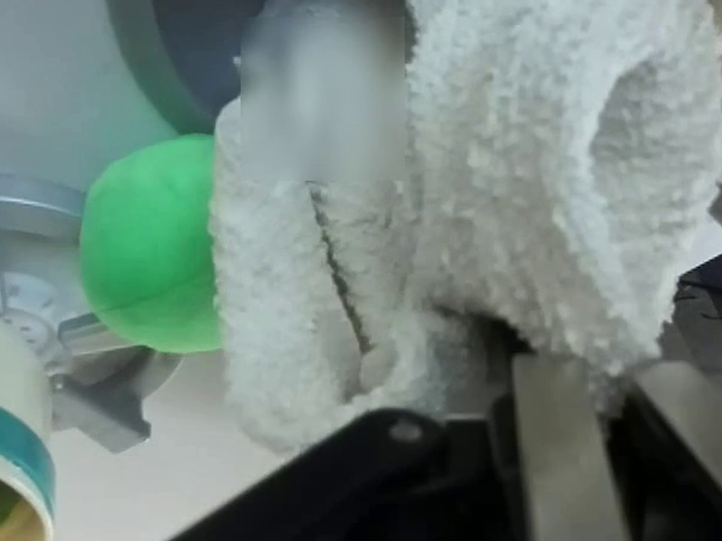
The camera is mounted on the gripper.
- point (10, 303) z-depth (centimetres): 28.3
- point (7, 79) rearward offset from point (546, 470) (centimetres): 13.1
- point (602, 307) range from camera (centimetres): 12.2
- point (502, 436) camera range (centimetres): 11.9
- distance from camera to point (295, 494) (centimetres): 10.4
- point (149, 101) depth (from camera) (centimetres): 25.7
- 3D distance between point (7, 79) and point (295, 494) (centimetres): 17.2
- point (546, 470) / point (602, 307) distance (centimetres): 3.0
